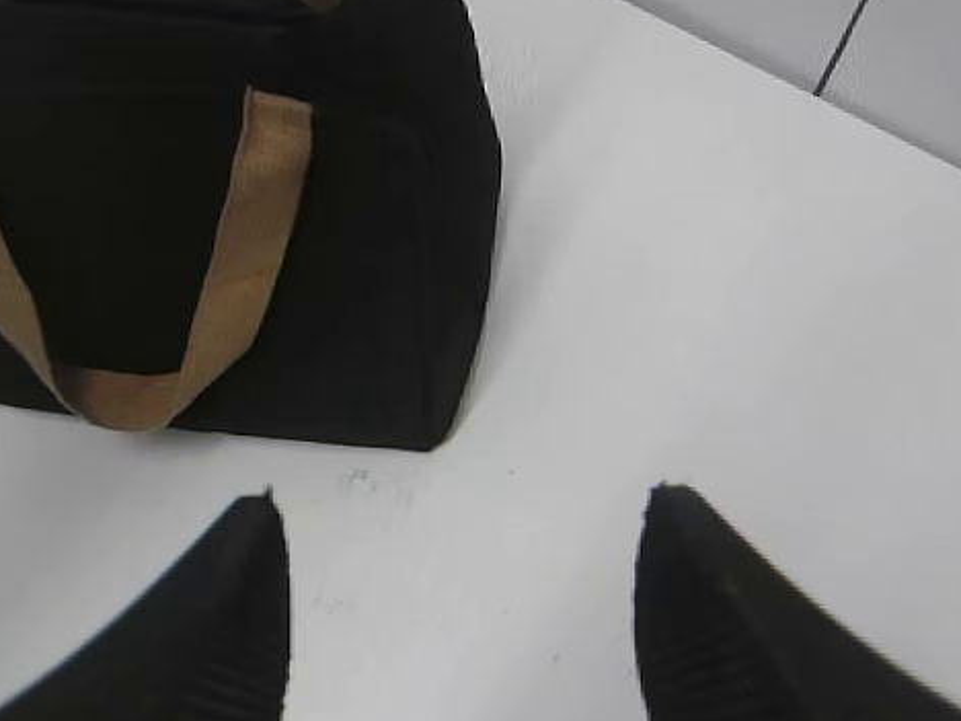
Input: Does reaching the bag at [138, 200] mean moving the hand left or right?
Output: left
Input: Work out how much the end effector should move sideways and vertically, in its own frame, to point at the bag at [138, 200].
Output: 11.4 cm to the left, 2.3 cm down
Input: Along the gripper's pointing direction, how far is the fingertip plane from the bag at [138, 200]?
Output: 25.7 cm
